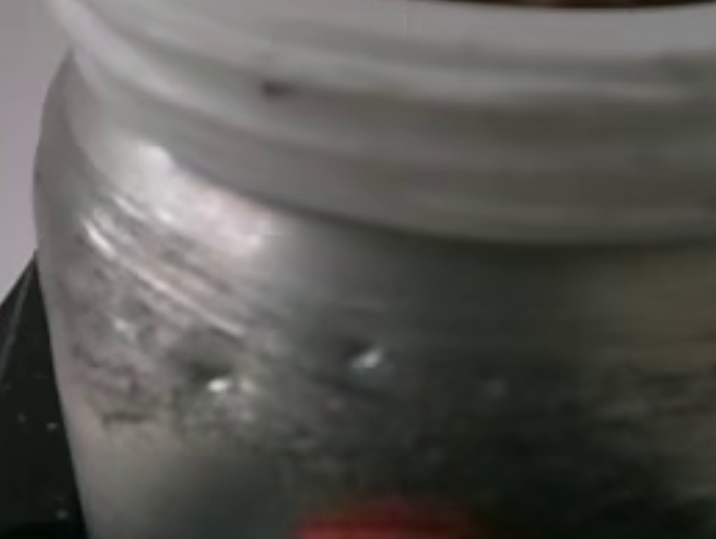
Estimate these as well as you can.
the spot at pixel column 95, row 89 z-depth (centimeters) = 5.4
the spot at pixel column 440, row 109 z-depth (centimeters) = 5.4
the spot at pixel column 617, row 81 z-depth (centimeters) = 5.5
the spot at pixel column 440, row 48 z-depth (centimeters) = 5.4
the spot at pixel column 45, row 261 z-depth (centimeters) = 5.9
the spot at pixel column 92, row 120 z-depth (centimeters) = 5.5
